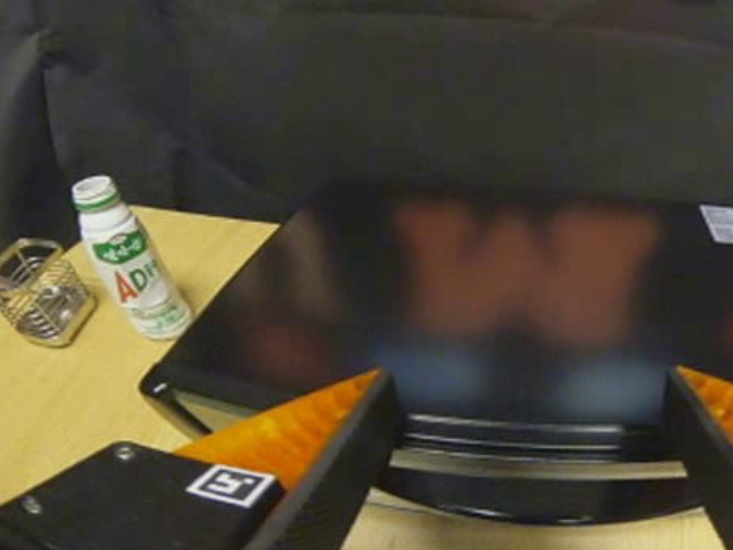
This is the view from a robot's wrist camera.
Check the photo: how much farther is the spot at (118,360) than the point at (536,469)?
approx. 30.0 centimeters
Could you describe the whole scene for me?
A large, glossy black appliance or box sits on a light wooden table in front of a dark cloth backdrop. To its left are a white bottle with green and red lettering and a small metal wire basket. The black and orange fingers of a gripper reach in from the bottom of the view.
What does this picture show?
It shows a gripper's view of a tabletop holding a shiny black appliance or box, a white bottle and a little wire basket.
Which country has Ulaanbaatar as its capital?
Mongolia
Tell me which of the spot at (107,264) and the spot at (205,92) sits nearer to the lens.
the spot at (107,264)
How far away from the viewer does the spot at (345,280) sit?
approx. 26.2 centimeters
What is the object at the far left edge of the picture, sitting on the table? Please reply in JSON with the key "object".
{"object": "small metal wire basket"}
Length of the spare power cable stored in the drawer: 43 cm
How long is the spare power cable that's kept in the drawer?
43 cm
